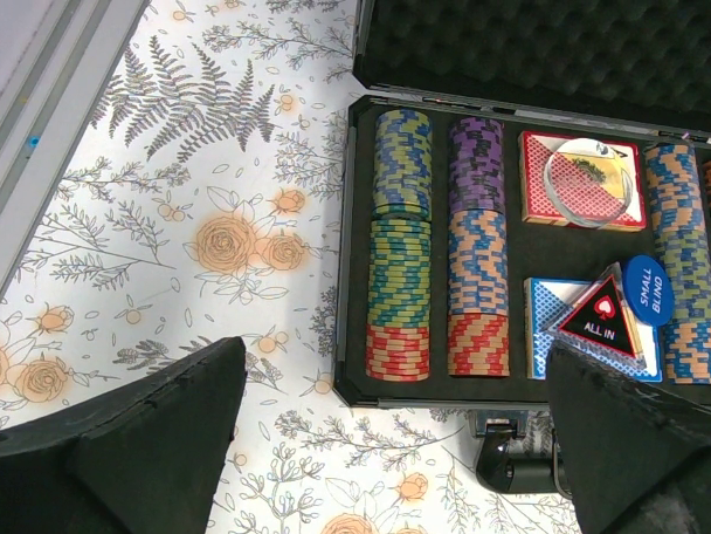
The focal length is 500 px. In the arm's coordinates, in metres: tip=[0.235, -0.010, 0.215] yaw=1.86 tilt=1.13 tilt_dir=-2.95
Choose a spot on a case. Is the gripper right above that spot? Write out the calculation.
Case: pixel (701, 70)
Spot straight below the gripper: (343, 381)
Offset right in the picture ≈ 0.245 m
Offset up in the picture ≈ 0.218 m
Picture right, in the arm's axes = (cos(yaw), sin(yaw)) = (cos(1.86), sin(1.86)) = (-0.285, 0.958)
Picture up, in the arm's axes = (-sin(yaw), cos(yaw)) = (-0.958, -0.285)
Move = offset right × picture right + offset up × picture up = 0.245 × (-0.285, 0.958) + 0.218 × (-0.958, -0.285) = (-0.279, 0.173) m
New position = tip + move = (0.235, -0.010) + (-0.279, 0.173) = (-0.044, 0.163) m
Length of the move = √((-0.279)² + 0.173²) = 0.328 m
Lined up (within 0.02 m)? 0.328 ≥ 0.02, so no
